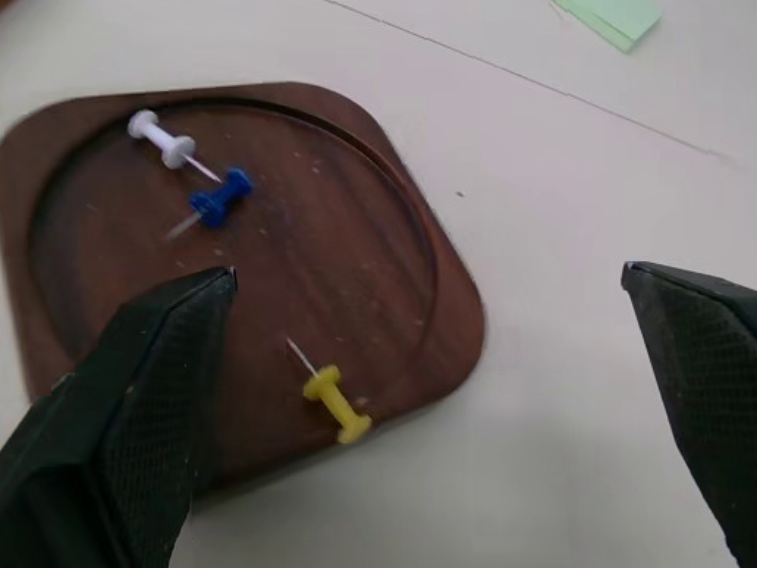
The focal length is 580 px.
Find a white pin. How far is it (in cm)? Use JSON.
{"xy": [162, 141], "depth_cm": 14.0}
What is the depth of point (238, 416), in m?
0.11
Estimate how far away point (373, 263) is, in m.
0.15
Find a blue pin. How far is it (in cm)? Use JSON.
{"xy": [222, 197], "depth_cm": 14.0}
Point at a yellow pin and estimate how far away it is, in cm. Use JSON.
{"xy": [335, 404], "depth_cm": 11.5}
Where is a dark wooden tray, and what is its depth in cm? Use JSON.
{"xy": [349, 232], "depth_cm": 15.0}
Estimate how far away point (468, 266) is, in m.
0.16
